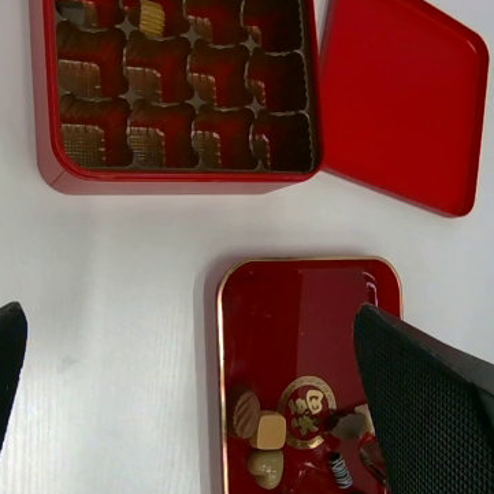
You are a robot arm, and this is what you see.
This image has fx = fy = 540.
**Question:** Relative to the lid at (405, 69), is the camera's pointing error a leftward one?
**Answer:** yes

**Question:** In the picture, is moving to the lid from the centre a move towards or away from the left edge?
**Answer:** away from

